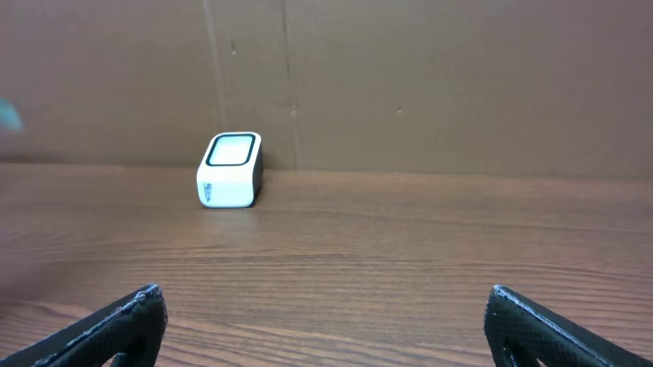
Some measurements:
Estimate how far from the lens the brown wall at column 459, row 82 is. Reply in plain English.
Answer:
Relative to the camera, the brown wall at column 459, row 82 sits at a depth of 21.8 inches.
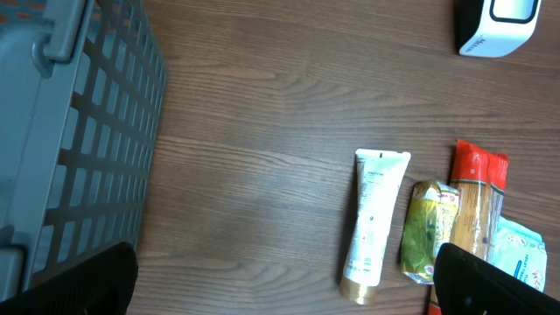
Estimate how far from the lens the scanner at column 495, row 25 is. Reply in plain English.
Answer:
Relative to the camera, the scanner at column 495, row 25 sits at a depth of 16.4 inches.
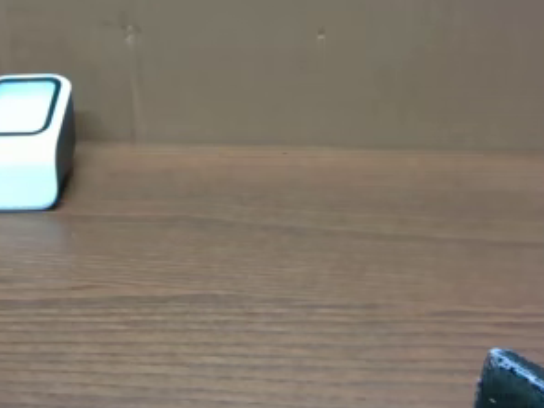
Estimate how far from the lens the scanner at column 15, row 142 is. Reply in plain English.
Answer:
Relative to the camera, the scanner at column 15, row 142 sits at a depth of 19.4 inches.
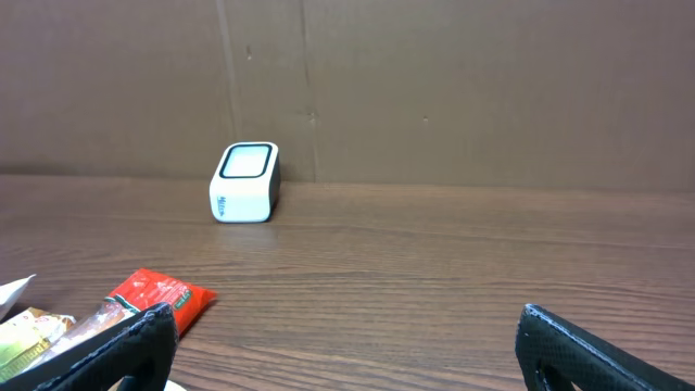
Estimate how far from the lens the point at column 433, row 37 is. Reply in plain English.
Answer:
Relative to the camera, the point at column 433, row 37 sits at a depth of 21.3 inches.
